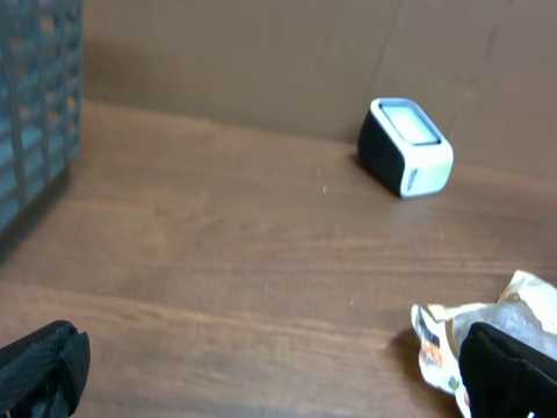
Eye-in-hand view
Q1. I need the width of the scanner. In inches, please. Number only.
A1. 5.5

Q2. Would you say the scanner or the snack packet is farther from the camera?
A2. scanner

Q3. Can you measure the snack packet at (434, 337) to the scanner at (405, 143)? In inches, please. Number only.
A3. 10.6

